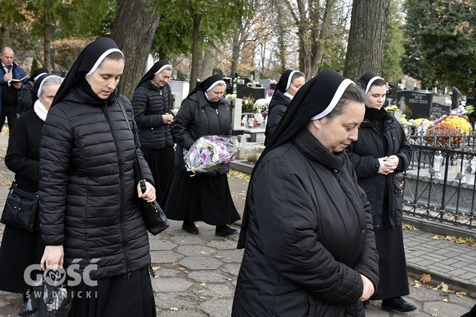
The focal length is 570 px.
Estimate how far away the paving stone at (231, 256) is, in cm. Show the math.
Endpoints: (215, 256), (242, 256)
True size ≈ 29.5 cm
Apparent size = 242 - 215 = 27 px
Depth = focal length * true size / apparent size = 570 * 29.5 / 27 = 622.8 cm
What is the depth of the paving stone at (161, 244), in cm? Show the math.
Endpoints: (149, 246), (176, 245)
True size ≈ 31.2 cm
Apparent size = sqrt((176 - 149)^2 + (246 - 245)^2) = 27 px
Depth = focal length * true size / apparent size = 570 * 31.2 / 27 = 658.7 cm
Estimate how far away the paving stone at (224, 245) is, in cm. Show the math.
Endpoints: (207, 244), (236, 244)
True size ≈ 34.6 cm
Apparent size = 236 - 207 = 29 px
Depth = focal length * true size / apparent size = 570 * 34.6 / 29 = 680.1 cm
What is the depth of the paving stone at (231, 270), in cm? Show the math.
Endpoints: (222, 269), (239, 269)
True size ≈ 18.1 cm
Apparent size = 239 - 222 = 17 px
Depth = focal length * true size / apparent size = 570 * 18.1 / 17 = 606.9 cm
